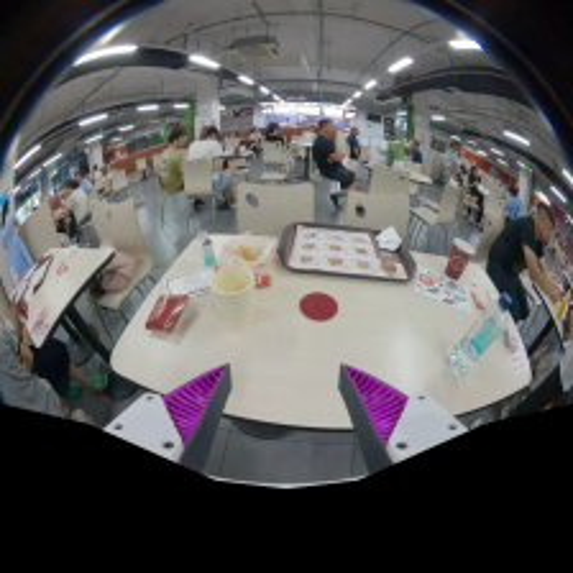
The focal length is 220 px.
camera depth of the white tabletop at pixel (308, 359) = 413 millimetres
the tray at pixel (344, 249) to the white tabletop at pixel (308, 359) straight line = 409 millimetres
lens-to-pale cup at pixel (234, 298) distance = 406 millimetres
